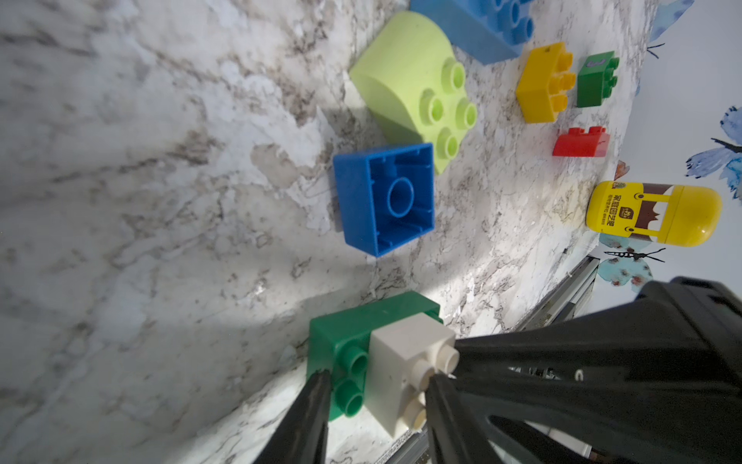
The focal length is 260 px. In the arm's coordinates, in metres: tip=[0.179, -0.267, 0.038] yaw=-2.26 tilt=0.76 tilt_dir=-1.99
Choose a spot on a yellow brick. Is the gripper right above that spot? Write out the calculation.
Yellow brick: pixel (547, 79)
Spot straight below the gripper: (374, 383)
Gap right in the picture ~ 0.153 m
Gap up in the picture ~ 0.117 m
Picture right, in the arm's axes = (cos(yaw), sin(yaw)) = (cos(-2.26), sin(-2.26)) = (-0.636, -0.772)
Picture up, in the arm's axes = (-sin(yaw), cos(yaw)) = (0.772, -0.636)
Move = gap right * picture right + gap up * picture up = 0.153 * (-0.636, -0.772) + 0.117 * (0.772, -0.636) = (-0.007, -0.193) m
New position = tip + move = (0.179, -0.267) + (-0.007, -0.193) = (0.172, -0.460) m
Distance to move = sqrt((-0.007)**2 + (-0.193)**2) = 0.193 m
Lined up (within 0.02 m)? 0.193 >= 0.02, so no
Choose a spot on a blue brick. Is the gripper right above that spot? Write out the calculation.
Blue brick: pixel (382, 178)
Spot straight below the gripper: (374, 383)
Gap right in the picture ~ 0.012 m
Gap up in the picture ~ 0.068 m
Picture right, in the arm's axes = (cos(yaw), sin(yaw)) = (cos(-2.26), sin(-2.26)) = (-0.636, -0.772)
Picture up, in the arm's axes = (-sin(yaw), cos(yaw)) = (0.772, -0.636)
Move = gap right * picture right + gap up * picture up = 0.012 * (-0.636, -0.772) + 0.068 * (0.772, -0.636) = (0.045, -0.053) m
New position = tip + move = (0.179, -0.267) + (0.045, -0.053) = (0.224, -0.320) m
Distance to move = sqrt(0.045**2 + (-0.053)**2) = 0.070 m
Lined up (within 0.02 m)? 0.070 >= 0.02, so no
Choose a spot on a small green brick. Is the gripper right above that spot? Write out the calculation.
Small green brick: pixel (596, 79)
Spot straight below the gripper: (374, 383)
Gap right in the picture ~ 0.285 m
Gap up in the picture ~ 0.138 m
Picture right, in the arm's axes = (cos(yaw), sin(yaw)) = (cos(-2.26), sin(-2.26)) = (-0.636, -0.772)
Picture up, in the arm's axes = (-sin(yaw), cos(yaw)) = (0.772, -0.636)
Move = gap right * picture right + gap up * picture up = 0.285 * (-0.636, -0.772) + 0.138 * (0.772, -0.636) = (-0.075, -0.308) m
New position = tip + move = (0.179, -0.267) + (-0.075, -0.308) = (0.104, -0.575) m
Distance to move = sqrt((-0.075)**2 + (-0.308)**2) = 0.317 m
Lined up (within 0.02 m)? 0.317 >= 0.02, so no
